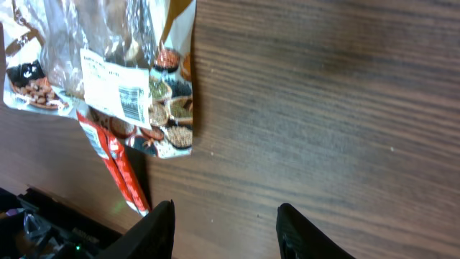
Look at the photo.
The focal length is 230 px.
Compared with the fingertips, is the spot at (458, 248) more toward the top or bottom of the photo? Bottom.
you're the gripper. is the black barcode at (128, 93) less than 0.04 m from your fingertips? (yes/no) No.
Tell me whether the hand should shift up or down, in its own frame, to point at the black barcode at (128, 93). Up.
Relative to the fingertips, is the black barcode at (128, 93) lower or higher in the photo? Higher.
